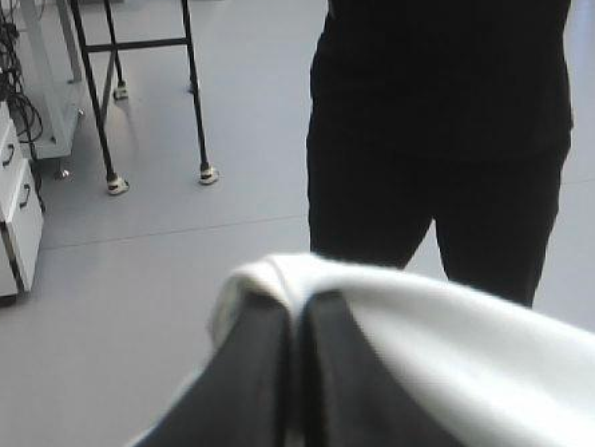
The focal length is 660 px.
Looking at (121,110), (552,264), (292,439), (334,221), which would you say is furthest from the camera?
(121,110)

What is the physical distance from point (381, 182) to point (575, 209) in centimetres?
176.2

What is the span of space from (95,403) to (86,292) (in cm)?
50.3

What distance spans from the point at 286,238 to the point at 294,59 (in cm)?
186.7

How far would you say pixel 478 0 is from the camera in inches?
28.39

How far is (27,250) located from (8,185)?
25.3cm

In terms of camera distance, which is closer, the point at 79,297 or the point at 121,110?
the point at 79,297

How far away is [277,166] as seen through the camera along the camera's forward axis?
2918 millimetres

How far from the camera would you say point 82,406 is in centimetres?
187.0

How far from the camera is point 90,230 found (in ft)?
8.452

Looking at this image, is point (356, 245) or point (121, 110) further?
point (121, 110)

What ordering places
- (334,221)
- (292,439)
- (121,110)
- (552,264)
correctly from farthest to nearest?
(121,110), (552,264), (334,221), (292,439)

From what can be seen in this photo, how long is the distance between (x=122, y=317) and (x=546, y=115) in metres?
1.644

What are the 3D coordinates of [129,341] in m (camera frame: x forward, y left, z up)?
(2.073, 0.515, -0.359)

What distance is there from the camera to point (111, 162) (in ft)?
9.336

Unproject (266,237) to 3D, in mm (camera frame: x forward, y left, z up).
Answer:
(2489, 115, -52)

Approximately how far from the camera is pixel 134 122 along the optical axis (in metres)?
3.371

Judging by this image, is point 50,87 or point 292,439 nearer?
point 292,439

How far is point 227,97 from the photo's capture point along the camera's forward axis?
11.757 feet

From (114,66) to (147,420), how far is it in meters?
2.301

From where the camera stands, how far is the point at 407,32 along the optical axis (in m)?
0.760

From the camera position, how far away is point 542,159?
2.859 ft

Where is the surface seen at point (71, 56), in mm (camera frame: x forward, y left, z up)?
(3228, 1122, 827)
